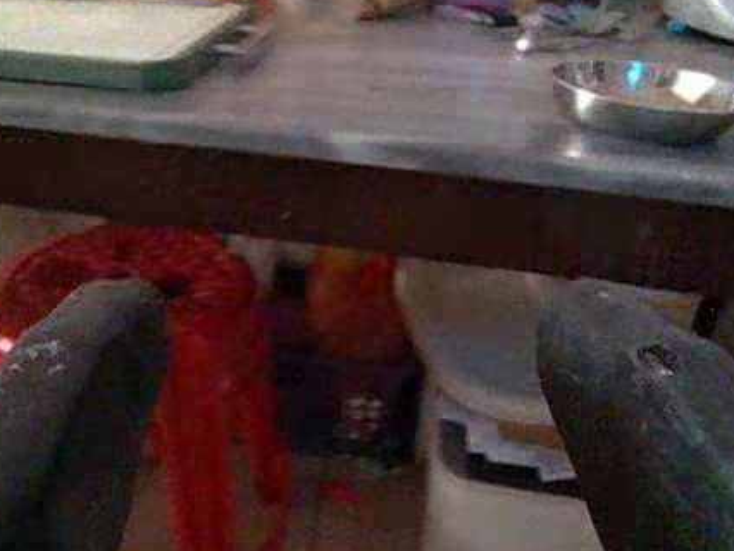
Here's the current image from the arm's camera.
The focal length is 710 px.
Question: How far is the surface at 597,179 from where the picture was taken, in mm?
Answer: 426 mm

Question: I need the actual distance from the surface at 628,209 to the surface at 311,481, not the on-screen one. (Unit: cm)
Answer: 78.7 cm

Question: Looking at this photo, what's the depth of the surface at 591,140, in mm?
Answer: 466 mm

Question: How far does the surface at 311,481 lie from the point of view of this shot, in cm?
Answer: 109.2 cm

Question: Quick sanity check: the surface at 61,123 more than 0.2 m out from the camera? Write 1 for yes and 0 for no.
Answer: 1

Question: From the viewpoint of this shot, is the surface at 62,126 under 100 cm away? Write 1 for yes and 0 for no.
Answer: 1

